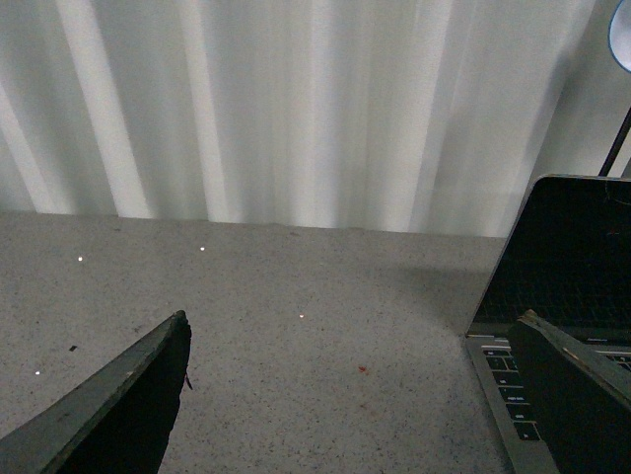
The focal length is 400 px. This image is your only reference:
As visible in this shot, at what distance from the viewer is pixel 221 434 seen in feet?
1.092

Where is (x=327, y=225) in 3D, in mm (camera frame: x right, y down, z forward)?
(20, -28, 645)

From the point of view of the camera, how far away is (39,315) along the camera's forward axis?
44.4 centimetres

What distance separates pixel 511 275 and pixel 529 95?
294 millimetres

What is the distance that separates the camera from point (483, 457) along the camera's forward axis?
0.324 m

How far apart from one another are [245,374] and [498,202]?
18.25 inches

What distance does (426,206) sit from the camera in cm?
62.9

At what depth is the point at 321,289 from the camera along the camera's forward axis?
1.664ft

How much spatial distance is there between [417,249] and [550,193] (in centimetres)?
29.2

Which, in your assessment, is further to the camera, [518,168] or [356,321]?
[518,168]

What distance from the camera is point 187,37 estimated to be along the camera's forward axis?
497 millimetres

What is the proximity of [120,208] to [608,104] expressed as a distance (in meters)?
0.738

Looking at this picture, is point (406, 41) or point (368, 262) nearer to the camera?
point (406, 41)

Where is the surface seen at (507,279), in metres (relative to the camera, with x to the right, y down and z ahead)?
(0.185, 0.036, 0.378)

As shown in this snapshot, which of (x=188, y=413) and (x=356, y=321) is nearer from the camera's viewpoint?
(x=188, y=413)

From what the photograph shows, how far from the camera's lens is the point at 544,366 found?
3.43 inches

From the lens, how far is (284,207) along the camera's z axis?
0.641 meters
